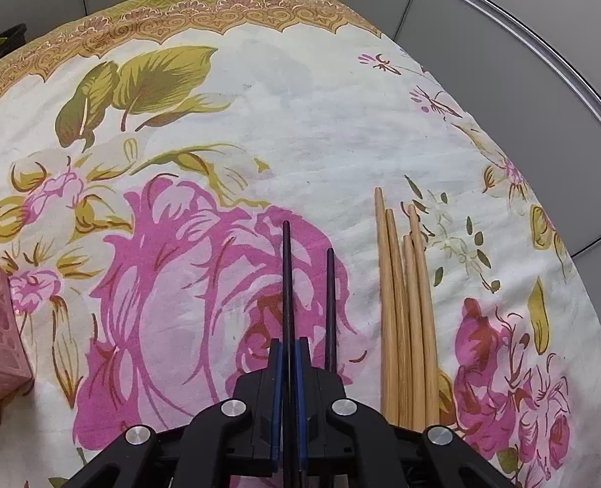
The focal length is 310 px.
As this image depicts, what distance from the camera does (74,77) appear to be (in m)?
0.189

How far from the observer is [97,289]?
123 millimetres

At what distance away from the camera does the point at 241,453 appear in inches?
2.40

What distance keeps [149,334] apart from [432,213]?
171 millimetres

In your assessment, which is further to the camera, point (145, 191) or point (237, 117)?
point (237, 117)

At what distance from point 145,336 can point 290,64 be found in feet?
0.772

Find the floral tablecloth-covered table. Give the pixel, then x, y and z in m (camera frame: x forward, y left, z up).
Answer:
(242,113), at (0.192, 0.038, 0.089)

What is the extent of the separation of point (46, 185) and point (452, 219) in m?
0.259

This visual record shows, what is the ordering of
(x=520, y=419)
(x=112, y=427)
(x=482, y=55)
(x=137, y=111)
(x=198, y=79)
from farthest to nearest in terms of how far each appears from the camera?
1. (x=482, y=55)
2. (x=198, y=79)
3. (x=137, y=111)
4. (x=520, y=419)
5. (x=112, y=427)

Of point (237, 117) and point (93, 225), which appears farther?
point (237, 117)

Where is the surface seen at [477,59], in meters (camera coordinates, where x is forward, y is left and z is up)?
(0.532, -0.410, 0.441)

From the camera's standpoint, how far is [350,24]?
301 millimetres

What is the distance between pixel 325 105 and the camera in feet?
0.695

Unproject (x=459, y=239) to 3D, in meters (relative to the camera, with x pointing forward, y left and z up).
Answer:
(0.174, -0.099, 0.005)

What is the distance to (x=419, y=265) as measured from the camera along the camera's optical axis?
156mm

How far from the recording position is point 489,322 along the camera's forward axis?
0.149 meters

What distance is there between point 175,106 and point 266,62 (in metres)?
0.093

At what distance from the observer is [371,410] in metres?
0.072
